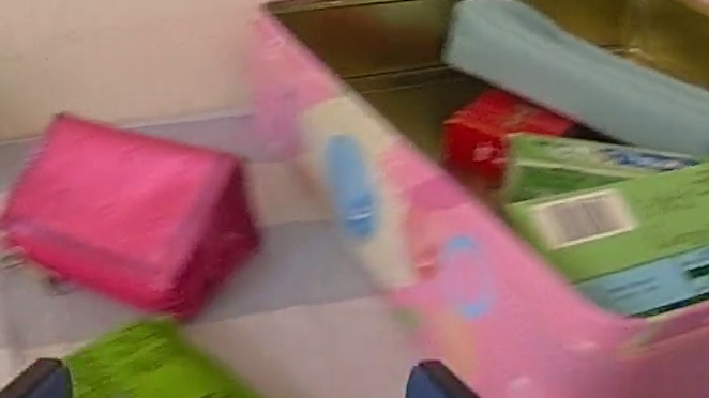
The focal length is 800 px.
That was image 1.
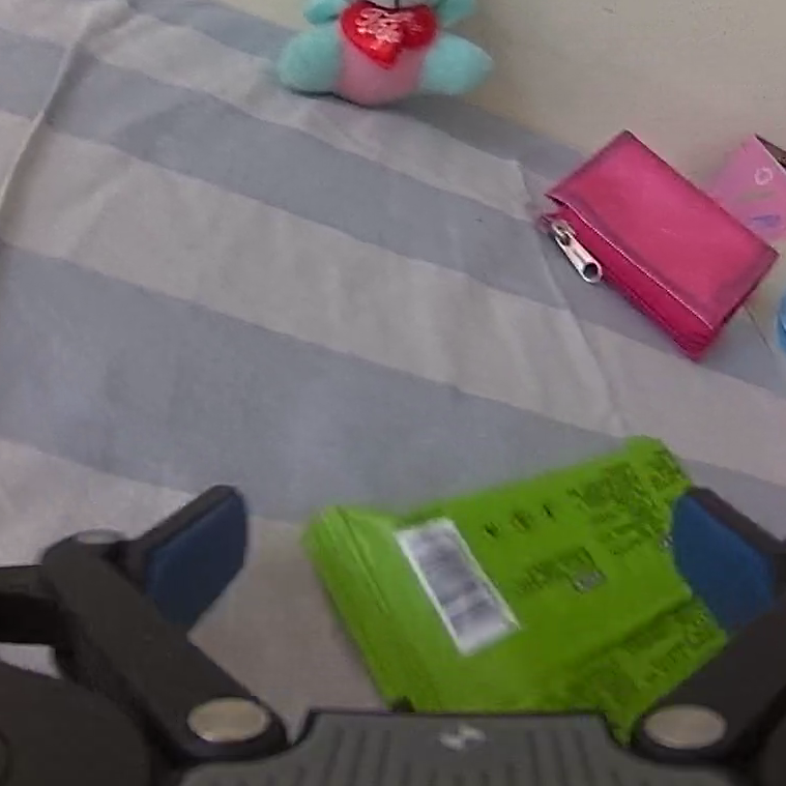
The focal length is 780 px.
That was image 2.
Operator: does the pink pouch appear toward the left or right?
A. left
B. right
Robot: B. right
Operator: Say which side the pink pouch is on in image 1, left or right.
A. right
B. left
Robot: B. left
